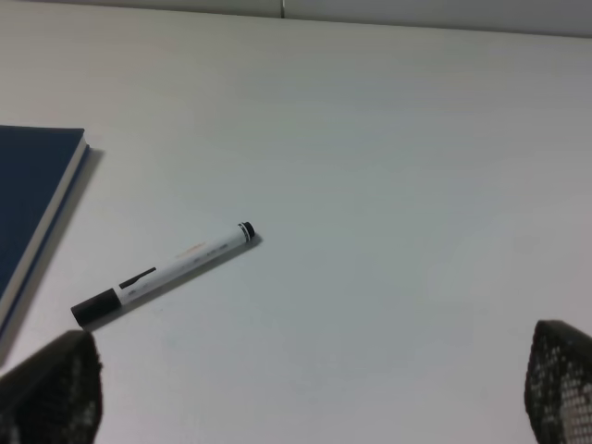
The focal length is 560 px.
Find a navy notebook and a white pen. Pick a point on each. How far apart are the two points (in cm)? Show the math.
Navy notebook: pixel (40, 157), depth ~ 47.5 cm
White pen: pixel (112, 300), depth ~ 39.9 cm
Gap in the image plane ~ 13.9 cm
Depth gap = 47.5 - 39.9 = 7.6 cm
Distance = sqrt(gap in the image plane**2 + depth gap**2) = sqrt(13.9**2 + 7.6**2) = 15.8 cm
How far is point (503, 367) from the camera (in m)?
0.374
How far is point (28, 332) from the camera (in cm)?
39.3
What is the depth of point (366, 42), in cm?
63.2
